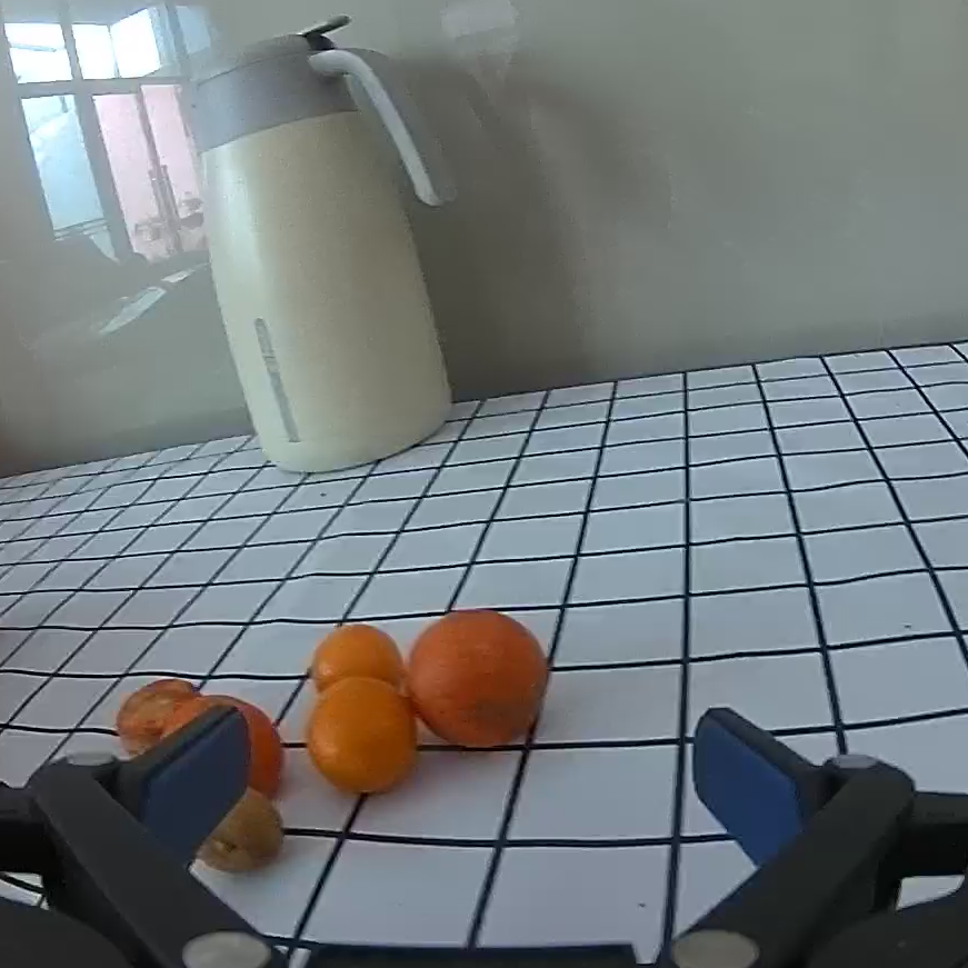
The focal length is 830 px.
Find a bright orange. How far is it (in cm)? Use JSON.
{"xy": [360, 722], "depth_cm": 23.5}
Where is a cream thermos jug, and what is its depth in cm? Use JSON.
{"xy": [311, 241], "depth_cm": 46.1}
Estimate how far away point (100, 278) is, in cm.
65.4
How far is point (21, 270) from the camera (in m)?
0.67
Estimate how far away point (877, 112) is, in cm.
45.8
